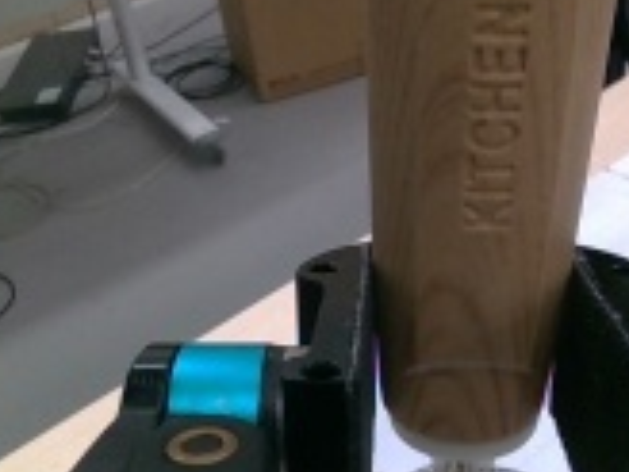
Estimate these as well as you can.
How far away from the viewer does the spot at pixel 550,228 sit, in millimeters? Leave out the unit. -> 91
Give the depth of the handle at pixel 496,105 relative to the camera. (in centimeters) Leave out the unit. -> 8.6
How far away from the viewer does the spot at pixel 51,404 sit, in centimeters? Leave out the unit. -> 139.7
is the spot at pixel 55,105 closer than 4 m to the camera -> Yes.
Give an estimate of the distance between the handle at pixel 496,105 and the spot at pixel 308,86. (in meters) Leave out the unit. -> 2.057
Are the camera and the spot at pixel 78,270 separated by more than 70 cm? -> Yes.
